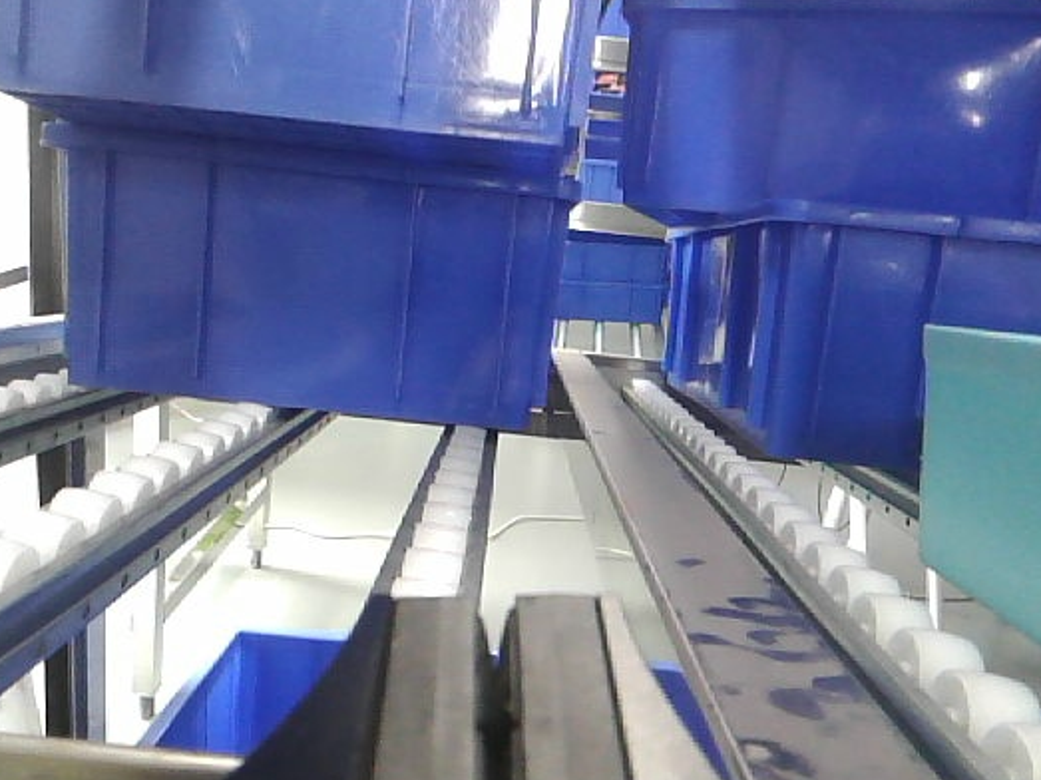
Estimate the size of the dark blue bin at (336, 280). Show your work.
Real size ≈ 31.7 cm
Edges: (69, 252), (552, 304)
Apparent size = √((552 - 69)² + (304 - 252)²) = 486 px
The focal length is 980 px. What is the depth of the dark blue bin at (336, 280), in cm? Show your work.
Depth = focal length × real size / apparent size = 980 × 31.7 / 486 = 63.9 cm
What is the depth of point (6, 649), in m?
0.341
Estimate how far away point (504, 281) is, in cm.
64.6
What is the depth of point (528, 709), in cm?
8.8
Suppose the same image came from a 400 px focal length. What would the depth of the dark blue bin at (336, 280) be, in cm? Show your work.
Depth = focal length × real size / apparent size = 400 × 31.7 / 486 = 26.1 cm
